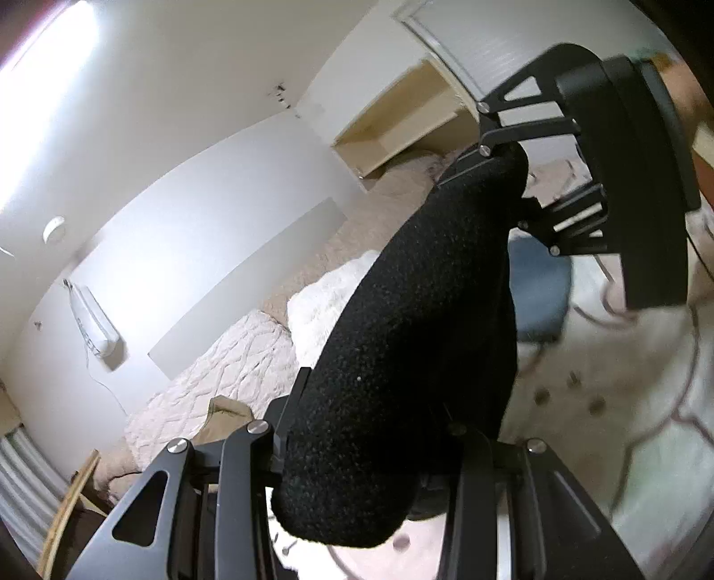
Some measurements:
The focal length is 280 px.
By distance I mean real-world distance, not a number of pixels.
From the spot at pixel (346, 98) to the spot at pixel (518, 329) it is 129 cm.
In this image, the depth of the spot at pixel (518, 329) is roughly 38 cm.
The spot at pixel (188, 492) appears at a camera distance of 5 cm.
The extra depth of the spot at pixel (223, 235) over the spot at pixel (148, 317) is 20 cm.
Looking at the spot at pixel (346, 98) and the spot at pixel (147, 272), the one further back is the spot at pixel (346, 98).
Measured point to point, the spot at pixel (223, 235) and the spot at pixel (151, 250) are 34 cm apart.
